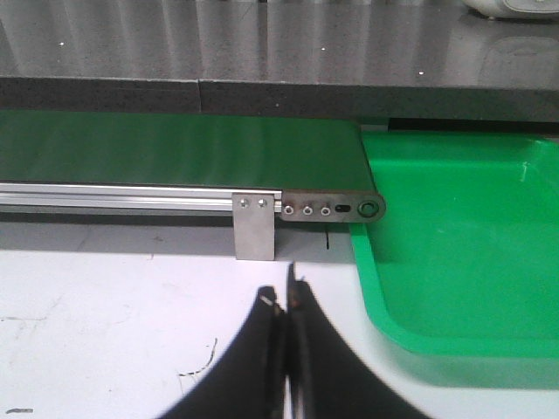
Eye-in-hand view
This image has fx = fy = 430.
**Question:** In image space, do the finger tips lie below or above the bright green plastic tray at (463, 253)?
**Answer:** Below

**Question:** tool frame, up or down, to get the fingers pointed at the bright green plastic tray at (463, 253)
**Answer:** Down

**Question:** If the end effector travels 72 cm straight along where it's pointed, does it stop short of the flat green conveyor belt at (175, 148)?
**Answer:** No

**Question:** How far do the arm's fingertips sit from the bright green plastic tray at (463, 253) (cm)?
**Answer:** Around 31.0 cm

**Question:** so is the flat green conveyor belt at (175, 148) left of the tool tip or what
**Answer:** Yes

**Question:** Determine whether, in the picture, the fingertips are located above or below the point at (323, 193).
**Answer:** Below

